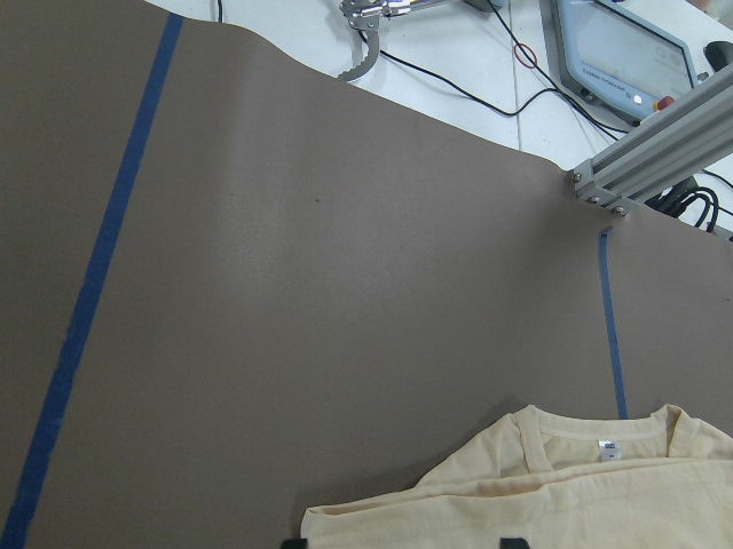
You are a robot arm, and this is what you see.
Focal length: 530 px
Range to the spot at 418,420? ~346mm
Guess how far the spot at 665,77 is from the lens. ~850mm
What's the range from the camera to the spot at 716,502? ~437mm
